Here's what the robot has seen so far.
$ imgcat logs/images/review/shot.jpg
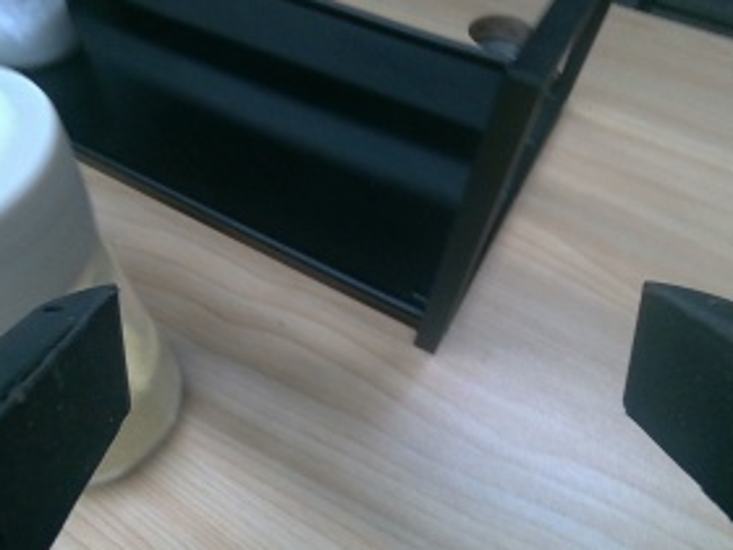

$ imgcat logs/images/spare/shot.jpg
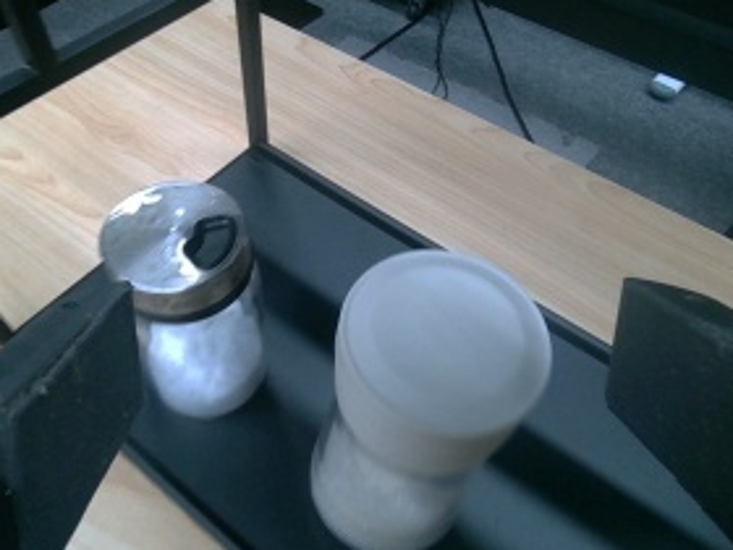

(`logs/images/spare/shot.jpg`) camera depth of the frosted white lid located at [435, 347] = 14.6 centimetres
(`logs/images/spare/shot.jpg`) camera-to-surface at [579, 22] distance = 20.3 centimetres
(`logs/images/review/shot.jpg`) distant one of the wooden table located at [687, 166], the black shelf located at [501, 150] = the wooden table
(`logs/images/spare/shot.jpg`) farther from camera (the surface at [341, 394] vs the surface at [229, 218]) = the surface at [229, 218]
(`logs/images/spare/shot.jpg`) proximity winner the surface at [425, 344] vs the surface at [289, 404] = the surface at [425, 344]
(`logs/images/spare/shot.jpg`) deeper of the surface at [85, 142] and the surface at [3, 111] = the surface at [85, 142]
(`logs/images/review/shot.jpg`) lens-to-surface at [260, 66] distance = 33.9 centimetres
